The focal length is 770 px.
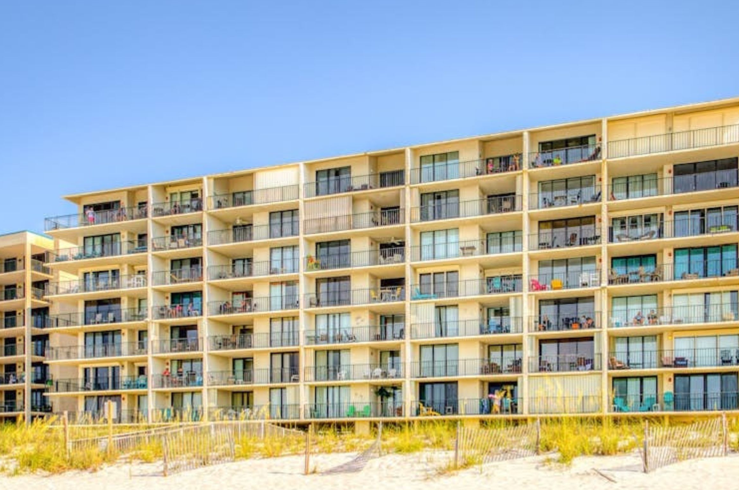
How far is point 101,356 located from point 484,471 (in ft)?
126

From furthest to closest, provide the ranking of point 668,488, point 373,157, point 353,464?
point 373,157, point 353,464, point 668,488

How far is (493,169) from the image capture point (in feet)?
144

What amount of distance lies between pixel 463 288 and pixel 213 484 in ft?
82.2

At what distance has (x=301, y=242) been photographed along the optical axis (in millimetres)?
47375

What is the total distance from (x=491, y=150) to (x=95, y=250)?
28068 millimetres

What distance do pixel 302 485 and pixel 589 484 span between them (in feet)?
23.6

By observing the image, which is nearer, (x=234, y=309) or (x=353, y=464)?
(x=353, y=464)

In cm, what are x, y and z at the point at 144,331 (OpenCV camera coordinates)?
(-1491, 573, 5217)

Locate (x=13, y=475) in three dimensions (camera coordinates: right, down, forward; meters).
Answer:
(-11.00, 7.14, 24.41)

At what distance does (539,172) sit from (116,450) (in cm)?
2668

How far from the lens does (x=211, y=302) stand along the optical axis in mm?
49366

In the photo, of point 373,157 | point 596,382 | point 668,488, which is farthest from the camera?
point 373,157

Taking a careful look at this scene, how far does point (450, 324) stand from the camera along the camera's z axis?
43613 mm

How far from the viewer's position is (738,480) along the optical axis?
57.5 ft

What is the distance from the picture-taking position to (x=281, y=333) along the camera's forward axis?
1878 inches

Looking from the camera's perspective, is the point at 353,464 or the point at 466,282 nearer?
the point at 353,464

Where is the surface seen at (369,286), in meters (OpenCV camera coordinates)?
(0.04, 2.48, 46.11)

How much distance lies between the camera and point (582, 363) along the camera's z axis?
132 ft

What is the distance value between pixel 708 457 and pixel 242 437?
48.2ft

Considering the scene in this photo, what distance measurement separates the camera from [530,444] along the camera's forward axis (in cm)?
2291

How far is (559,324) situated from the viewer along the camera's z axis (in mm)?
41220

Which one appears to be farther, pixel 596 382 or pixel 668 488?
pixel 596 382
